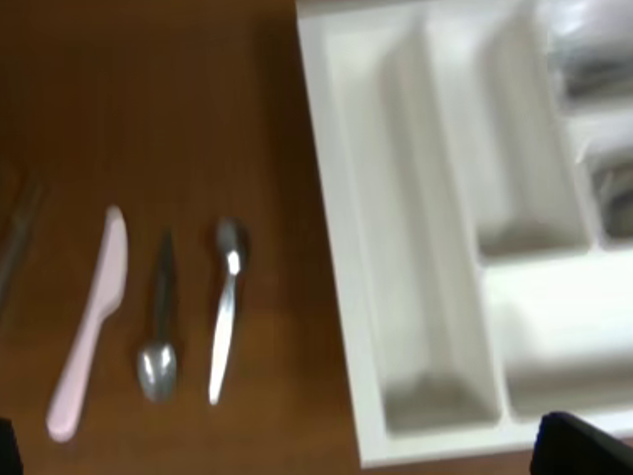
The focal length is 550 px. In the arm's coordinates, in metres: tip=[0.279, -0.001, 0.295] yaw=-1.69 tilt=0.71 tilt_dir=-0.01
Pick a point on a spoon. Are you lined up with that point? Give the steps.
Spoon: pixel (156, 360)
Where the gripper would land if lowered straight down: (316, 405)
Gap right in the picture ~ -0.120 m
Gap up in the picture ~ 0.031 m
Picture right, in the arm's axes = (cos(yaw), sin(yaw)) = (cos(-1.69), sin(-1.69)) = (-0.119, -0.993)
Picture up, in the arm's axes = (-sin(yaw), cos(yaw)) = (0.993, -0.119)
Move = gap right * picture right + gap up * picture up = -0.120 * (-0.119, -0.993) + 0.031 * (0.993, -0.119) = (0.045, 0.115) m
Goal = tip + move = (0.279, -0.001) + (0.045, 0.115) = (0.324, 0.114) m
Distance to move = sqrt(0.045**2 + 0.115**2) = 0.123 m
Lined up (within 0.02 m)? 0.123 >= 0.02, so no
